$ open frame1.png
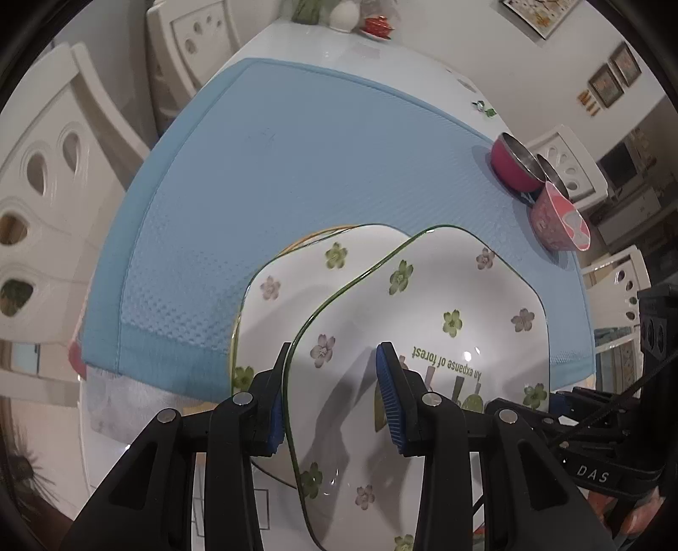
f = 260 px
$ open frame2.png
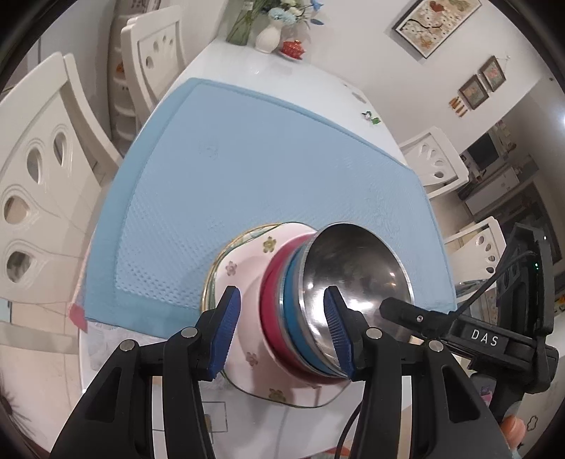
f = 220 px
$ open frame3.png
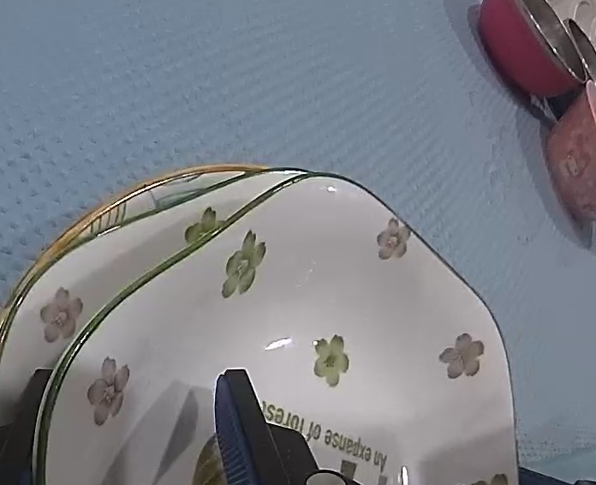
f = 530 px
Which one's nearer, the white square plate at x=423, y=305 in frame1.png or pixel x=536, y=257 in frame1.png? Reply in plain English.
From the camera's viewpoint, the closer of the white square plate at x=423, y=305 in frame1.png and pixel x=536, y=257 in frame1.png is the white square plate at x=423, y=305 in frame1.png.
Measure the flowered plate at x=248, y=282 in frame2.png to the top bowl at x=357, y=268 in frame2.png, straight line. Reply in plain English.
Measured in 3D, the distance from the flowered plate at x=248, y=282 in frame2.png to the top bowl at x=357, y=268 in frame2.png is 4.0 inches.
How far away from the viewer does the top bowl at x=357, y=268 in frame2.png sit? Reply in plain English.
The distance between the lens and the top bowl at x=357, y=268 in frame2.png is 7.1 inches.
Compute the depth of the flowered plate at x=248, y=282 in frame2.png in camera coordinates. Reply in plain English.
In camera coordinates, the flowered plate at x=248, y=282 in frame2.png has a depth of 8.0 inches.
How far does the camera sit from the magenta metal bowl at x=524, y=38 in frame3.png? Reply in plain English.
Seen from the camera, the magenta metal bowl at x=524, y=38 in frame3.png lies at a depth of 15.4 inches.
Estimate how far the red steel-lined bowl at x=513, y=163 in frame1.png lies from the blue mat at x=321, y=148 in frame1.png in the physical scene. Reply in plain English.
The vector from the blue mat at x=321, y=148 in frame1.png to the red steel-lined bowl at x=513, y=163 in frame1.png has a length of 12.4 inches.
